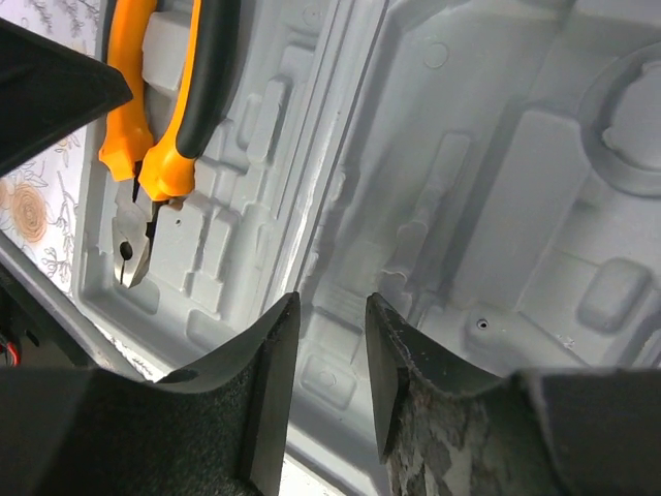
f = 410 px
Tell me: pixel 350,410 or pixel 100,250, which is nearer the camera?
Pixel 350,410
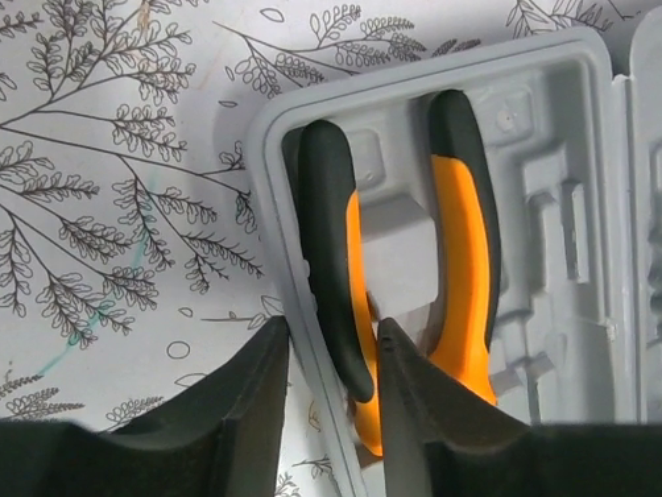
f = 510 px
Tell me: pixel 261,67 or pixel 566,178, which is nearer the camera?
Pixel 261,67
